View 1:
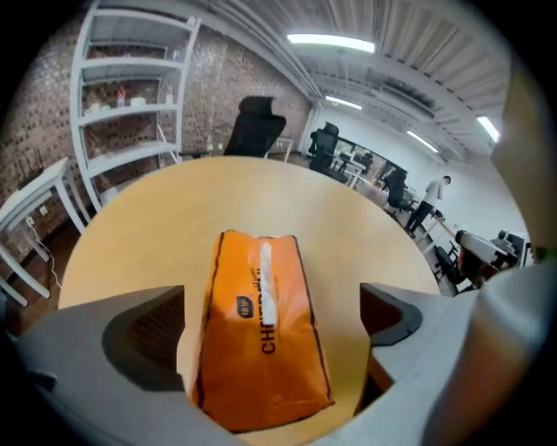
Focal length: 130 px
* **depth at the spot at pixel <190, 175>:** 33.6 cm
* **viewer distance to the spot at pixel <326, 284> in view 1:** 18.9 cm
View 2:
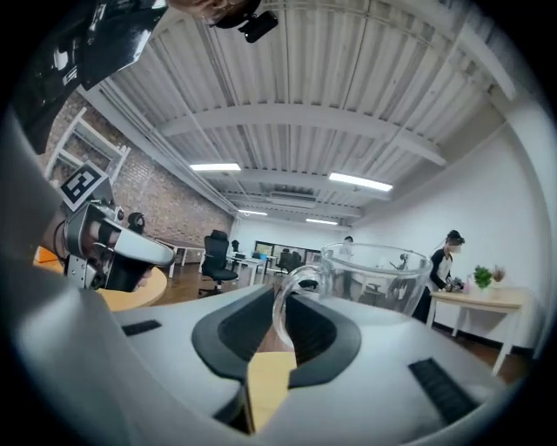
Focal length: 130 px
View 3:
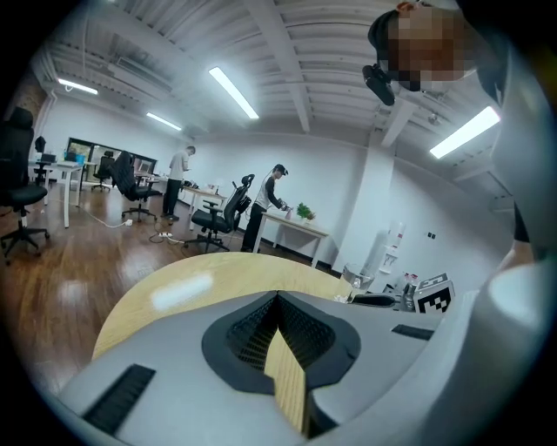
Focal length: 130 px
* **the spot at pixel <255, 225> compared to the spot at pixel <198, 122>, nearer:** the spot at pixel <255, 225>
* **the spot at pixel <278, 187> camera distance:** 282.7 cm
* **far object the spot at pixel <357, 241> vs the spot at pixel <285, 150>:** the spot at pixel <285, 150>
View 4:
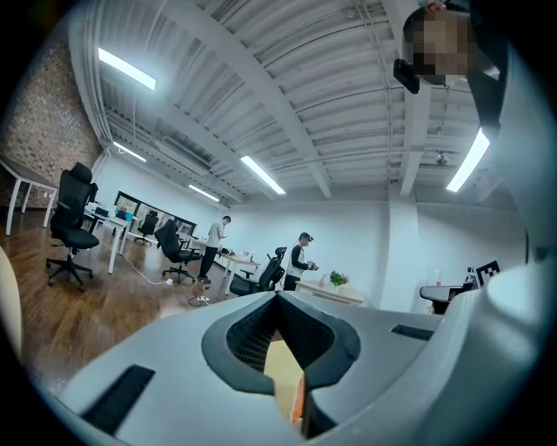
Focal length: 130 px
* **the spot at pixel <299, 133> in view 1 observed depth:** 467.9 cm
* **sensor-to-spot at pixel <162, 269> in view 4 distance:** 215.4 cm
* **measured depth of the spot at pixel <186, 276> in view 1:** 14.9 cm
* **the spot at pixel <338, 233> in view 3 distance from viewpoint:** 240.8 cm
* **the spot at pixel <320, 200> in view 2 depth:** 431.8 cm
